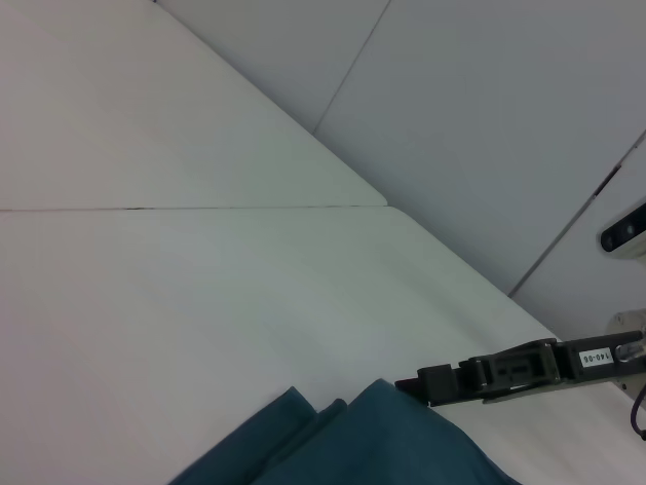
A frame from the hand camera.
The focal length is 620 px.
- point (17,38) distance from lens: 65 cm
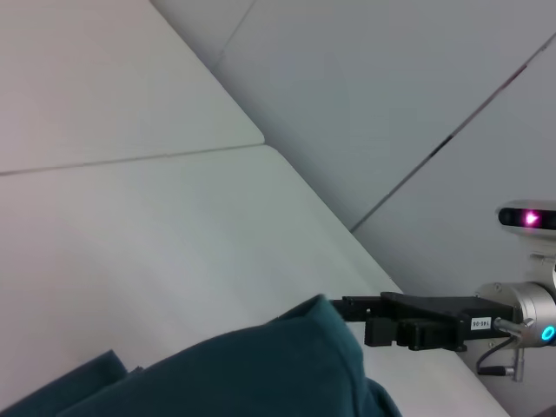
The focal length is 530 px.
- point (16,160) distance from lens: 52 cm
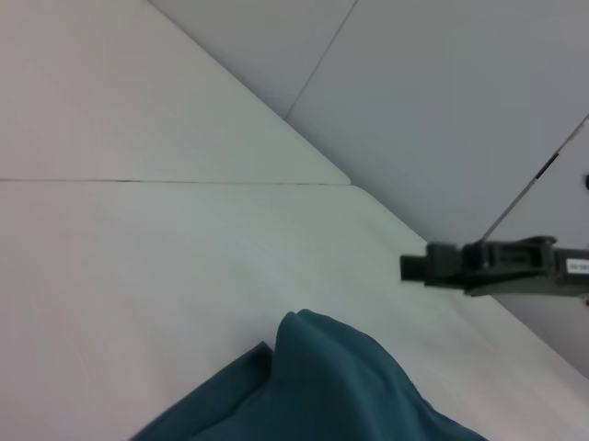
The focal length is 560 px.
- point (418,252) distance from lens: 77 cm
